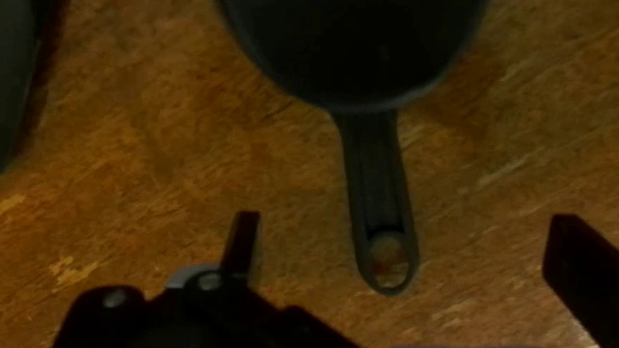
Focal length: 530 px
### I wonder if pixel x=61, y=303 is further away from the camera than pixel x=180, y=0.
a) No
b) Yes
b

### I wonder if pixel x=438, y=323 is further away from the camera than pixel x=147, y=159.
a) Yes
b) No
a

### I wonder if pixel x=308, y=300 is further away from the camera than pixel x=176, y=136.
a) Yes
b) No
a

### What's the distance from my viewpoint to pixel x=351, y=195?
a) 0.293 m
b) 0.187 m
b

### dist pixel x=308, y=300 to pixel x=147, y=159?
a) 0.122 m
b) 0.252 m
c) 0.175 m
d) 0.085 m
d

